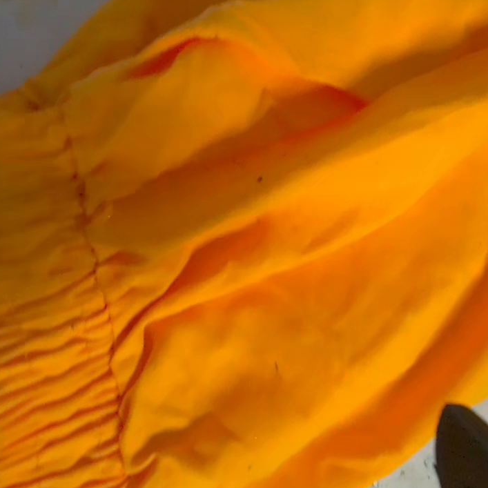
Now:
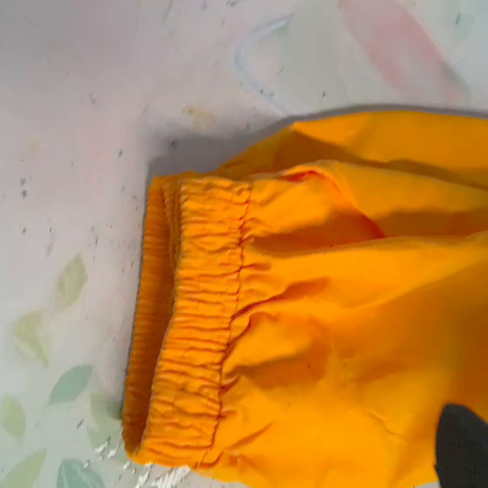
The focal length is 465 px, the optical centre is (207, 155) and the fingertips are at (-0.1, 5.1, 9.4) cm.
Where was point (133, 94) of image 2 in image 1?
out of view
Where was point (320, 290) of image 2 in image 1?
[257, 242]
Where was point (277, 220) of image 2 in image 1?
[153, 152]
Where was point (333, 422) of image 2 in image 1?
[323, 423]
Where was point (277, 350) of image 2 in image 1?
[215, 363]
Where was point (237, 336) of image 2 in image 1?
[131, 378]
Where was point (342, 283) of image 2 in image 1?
[297, 214]
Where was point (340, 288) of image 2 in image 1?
[295, 223]
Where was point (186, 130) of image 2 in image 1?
[6, 29]
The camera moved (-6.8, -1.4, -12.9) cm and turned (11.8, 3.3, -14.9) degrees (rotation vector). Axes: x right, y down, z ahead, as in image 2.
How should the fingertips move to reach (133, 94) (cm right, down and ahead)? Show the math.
In image 1: out of view, so can't triangulate
Estimated depth: about 30.8 cm
Right of the camera: about -4.9 cm
Down from the camera: about -3.8 cm
From the fingertips = (right, down, depth) - fingertips = (-4.9, -3.8, 30.8) - (-0.1, 5.1, 9.4) = (-4.8, -8.9, 21.4) cm
Between the fingers? no
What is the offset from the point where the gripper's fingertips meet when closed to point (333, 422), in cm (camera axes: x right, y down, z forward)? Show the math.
In image 1: (323, 423)
Lens distortion: small
Corrected for the turn = (323, 423) rotated by (-11.8, -3.3, 14.9) degrees = (215, 588)
Parallax in y = 588 - 422 = 166 px
Pixels from centre = 588 - 155 = 433 px
Depth = (focal length * move down - pixels from centre * move ahead) / parallax = (465 * (-1.4) - 433 * (-12.9)) / 166 = (-651 - (-5585.7)) / 166 = 4934.7 / 166 = 29.7 cm
Right of the camera: about 8.1 cm
Down from the camera: about 15.8 cm
From the fingertips = (right, down, depth) - fingertips = (8.1, 15.8, 29.7) - (-0.1, 5.1, 9.4) = (8.2, 10.7, 20.3) cm
Between the fingers? no
